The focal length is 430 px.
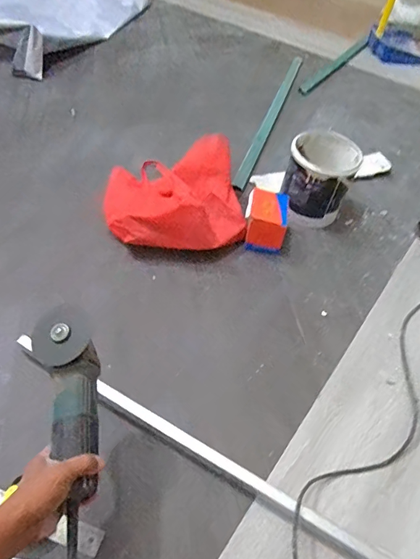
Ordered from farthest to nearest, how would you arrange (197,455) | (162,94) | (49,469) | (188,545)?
(162,94), (197,455), (188,545), (49,469)

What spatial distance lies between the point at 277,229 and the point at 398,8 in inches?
60.13

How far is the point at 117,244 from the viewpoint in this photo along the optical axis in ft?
3.482

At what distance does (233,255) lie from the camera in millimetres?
1069

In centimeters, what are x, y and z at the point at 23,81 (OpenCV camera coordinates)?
(-67.4, -71.4, 153.9)

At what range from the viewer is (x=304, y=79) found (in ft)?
5.446

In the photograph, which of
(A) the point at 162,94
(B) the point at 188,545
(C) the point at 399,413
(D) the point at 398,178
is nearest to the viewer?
(B) the point at 188,545

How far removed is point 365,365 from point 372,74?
4.443 feet

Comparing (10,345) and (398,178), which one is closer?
(10,345)

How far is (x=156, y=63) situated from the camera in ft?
5.238

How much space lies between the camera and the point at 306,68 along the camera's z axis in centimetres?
172.1

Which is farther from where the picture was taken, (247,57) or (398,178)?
(247,57)

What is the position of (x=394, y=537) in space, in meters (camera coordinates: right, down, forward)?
(0.294, 0.411, 0.680)

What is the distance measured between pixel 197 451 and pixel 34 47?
145.0 centimetres

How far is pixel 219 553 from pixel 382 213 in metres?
0.944

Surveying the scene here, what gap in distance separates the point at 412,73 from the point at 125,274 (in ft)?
5.162

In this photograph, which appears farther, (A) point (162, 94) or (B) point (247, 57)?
(B) point (247, 57)

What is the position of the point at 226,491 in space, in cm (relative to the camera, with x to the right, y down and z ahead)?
(2.8, 35.8, 72.0)

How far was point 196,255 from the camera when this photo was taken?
41.91 inches

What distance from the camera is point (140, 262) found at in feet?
3.410

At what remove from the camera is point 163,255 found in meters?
1.056

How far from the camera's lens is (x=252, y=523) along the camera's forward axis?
0.689m

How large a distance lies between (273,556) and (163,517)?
182mm
